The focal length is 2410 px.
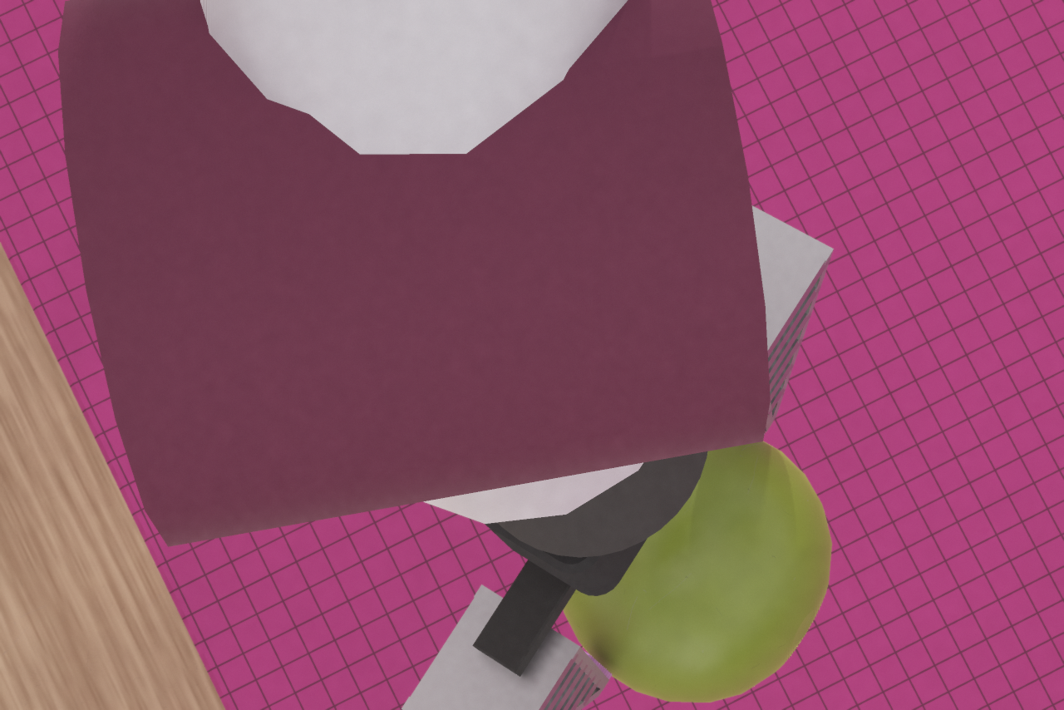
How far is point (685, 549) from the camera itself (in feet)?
2.025

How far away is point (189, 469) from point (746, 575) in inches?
10.09

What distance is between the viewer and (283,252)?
37.4 centimetres

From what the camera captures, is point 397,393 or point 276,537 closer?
point 397,393

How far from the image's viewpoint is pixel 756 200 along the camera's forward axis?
917 millimetres

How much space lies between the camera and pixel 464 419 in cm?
39.1

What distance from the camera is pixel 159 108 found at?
38.0 cm

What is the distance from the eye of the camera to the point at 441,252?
376 millimetres

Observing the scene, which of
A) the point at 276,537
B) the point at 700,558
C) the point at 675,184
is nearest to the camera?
the point at 675,184

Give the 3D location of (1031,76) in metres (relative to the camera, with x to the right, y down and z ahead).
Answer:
(0.191, -0.106, 0.924)

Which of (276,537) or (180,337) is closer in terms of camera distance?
(180,337)

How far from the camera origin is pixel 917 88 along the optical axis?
0.923m

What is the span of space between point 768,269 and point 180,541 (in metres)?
0.218

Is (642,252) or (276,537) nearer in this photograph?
(642,252)

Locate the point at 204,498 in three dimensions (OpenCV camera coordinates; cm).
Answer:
(-5.4, 2.3, 39.5)

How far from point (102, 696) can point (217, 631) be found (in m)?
0.959

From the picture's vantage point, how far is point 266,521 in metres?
0.412

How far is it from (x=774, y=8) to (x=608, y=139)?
56.4 cm

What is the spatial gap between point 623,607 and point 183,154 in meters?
0.277

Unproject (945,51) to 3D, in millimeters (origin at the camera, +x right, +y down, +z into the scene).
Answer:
(158, -116, 925)

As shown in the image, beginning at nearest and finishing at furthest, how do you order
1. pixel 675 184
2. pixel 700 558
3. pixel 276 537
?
1. pixel 675 184
2. pixel 700 558
3. pixel 276 537

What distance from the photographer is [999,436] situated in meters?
0.907

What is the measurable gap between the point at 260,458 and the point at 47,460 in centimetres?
148.8
